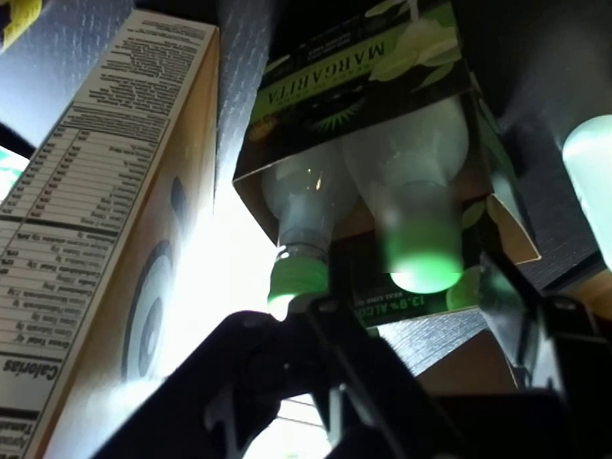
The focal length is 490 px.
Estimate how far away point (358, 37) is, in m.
0.246
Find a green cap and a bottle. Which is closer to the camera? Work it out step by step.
Green cap: at (422, 243), depth ≈ 16.6 cm
Bottle: at (404, 153), depth ≈ 19.4 cm
Compare the depths: 16.6 < 19.4
Closer to the camera: green cap
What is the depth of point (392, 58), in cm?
21.5
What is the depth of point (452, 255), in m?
0.166
